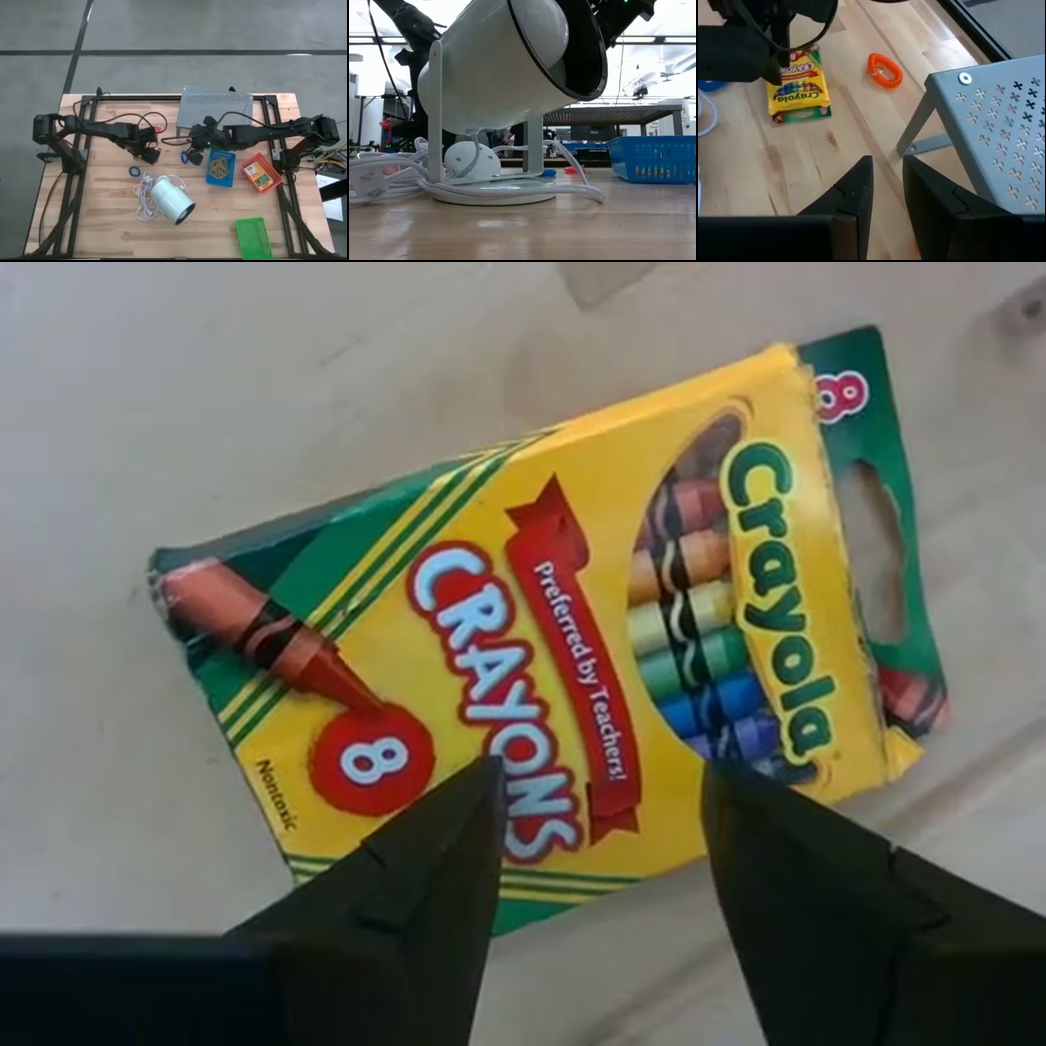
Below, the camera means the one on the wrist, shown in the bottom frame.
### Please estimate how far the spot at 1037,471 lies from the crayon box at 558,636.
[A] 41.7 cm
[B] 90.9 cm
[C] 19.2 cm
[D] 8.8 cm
[D] 8.8 cm

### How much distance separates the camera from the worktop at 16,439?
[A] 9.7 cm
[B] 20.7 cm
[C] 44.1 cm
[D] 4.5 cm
[A] 9.7 cm

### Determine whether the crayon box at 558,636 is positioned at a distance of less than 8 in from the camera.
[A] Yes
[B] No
[A] Yes

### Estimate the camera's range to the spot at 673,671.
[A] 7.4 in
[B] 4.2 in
[B] 4.2 in

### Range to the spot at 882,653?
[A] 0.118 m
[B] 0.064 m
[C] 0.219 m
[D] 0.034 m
[A] 0.118 m

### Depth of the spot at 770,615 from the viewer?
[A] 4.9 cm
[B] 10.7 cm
[B] 10.7 cm

